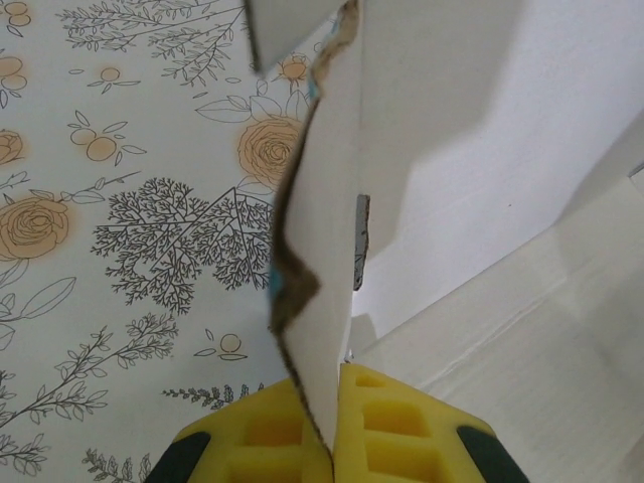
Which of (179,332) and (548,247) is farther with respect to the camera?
(548,247)

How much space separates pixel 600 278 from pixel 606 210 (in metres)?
0.043

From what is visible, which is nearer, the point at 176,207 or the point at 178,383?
the point at 178,383

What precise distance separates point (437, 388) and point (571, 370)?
0.214 ft

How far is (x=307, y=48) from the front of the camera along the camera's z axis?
8.50 inches

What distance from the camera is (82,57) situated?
0.186 m

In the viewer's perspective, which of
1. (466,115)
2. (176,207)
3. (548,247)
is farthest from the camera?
(548,247)

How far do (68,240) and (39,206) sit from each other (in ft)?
0.064

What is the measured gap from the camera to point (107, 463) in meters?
0.127

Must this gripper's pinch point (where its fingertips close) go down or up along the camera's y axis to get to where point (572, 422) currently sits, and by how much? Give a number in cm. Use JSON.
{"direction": "down", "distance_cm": 4.1}

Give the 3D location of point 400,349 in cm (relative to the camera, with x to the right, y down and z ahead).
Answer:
(3.1, 4.4, 16.0)

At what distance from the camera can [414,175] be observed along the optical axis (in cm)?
9.8

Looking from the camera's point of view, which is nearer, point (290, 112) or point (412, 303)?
point (412, 303)

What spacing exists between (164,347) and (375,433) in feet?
0.347

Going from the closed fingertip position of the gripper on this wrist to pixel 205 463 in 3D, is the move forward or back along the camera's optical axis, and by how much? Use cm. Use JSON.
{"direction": "back", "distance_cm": 3.8}

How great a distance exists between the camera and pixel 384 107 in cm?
7.5

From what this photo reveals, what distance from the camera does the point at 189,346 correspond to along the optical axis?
14.5 cm

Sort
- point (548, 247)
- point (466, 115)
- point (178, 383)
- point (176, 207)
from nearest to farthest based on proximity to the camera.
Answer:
point (466, 115) → point (178, 383) → point (176, 207) → point (548, 247)

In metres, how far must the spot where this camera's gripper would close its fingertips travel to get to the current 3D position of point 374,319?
0.059

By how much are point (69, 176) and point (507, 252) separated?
0.644ft

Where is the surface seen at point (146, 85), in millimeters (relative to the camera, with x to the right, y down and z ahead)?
(-86, -75, 187)

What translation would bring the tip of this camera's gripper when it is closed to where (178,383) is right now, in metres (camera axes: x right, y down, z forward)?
(-0.055, 0.017, 0.046)

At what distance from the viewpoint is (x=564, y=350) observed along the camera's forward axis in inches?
6.87

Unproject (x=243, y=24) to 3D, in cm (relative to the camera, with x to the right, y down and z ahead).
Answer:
(-4.5, -12.0, 21.4)

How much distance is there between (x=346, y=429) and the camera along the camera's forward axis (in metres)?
0.064

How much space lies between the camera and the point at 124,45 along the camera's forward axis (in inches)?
7.60
